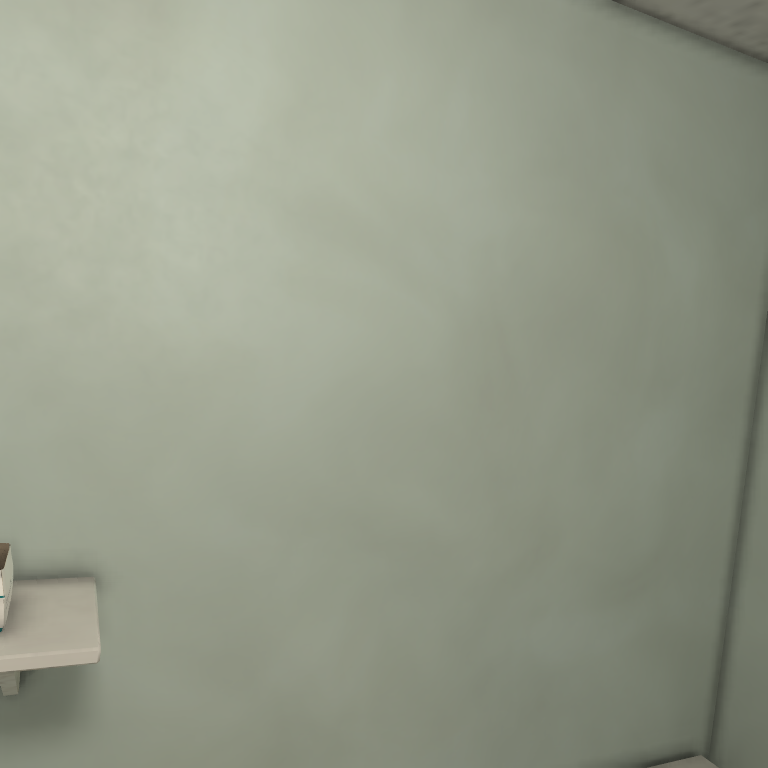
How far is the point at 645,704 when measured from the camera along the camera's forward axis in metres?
1.516

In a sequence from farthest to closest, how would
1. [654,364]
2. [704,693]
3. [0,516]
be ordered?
[704,693], [654,364], [0,516]

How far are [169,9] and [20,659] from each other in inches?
34.80

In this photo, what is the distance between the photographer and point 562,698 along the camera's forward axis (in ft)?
4.630

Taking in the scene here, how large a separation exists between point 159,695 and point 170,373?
20.04 inches

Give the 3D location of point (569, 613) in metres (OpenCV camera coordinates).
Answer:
(0.385, 0.477, 1.397)

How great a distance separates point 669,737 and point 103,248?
1585 mm

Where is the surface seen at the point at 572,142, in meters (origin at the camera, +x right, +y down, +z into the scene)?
(0.362, -0.463, 1.290)

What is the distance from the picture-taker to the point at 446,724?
1.294m

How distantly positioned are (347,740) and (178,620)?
39.9cm

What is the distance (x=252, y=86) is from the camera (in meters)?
1.033

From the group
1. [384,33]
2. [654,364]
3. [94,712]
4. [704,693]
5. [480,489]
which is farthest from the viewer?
[704,693]

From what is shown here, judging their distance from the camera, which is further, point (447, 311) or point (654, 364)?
point (654, 364)

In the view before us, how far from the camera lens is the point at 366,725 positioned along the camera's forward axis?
48.06 inches

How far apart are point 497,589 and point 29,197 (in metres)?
1.043

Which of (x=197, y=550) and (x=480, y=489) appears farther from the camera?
(x=480, y=489)

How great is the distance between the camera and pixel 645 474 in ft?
4.758

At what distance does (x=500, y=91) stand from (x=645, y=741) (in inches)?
56.23

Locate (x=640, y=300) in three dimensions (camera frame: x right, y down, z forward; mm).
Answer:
(533, -174, 1399)

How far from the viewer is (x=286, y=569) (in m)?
1.129

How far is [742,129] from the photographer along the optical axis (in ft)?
4.839

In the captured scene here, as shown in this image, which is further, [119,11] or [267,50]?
[267,50]

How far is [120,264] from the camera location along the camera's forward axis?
97.8 centimetres
